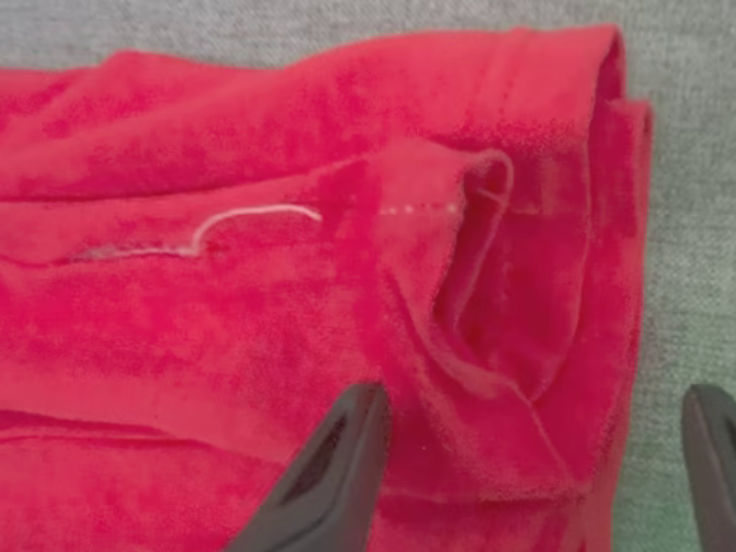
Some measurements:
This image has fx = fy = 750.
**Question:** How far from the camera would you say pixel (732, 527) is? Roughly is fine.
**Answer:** roughly 74 millimeters

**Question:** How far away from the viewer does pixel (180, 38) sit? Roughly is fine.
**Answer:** roughly 148 millimeters

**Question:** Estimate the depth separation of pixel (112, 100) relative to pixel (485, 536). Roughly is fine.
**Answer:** roughly 31 millimeters

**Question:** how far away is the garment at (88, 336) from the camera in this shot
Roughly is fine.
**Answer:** roughly 136 millimeters

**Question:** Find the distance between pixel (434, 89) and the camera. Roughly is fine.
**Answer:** roughly 115 millimeters

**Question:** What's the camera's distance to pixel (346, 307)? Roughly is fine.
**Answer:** roughly 118 millimeters

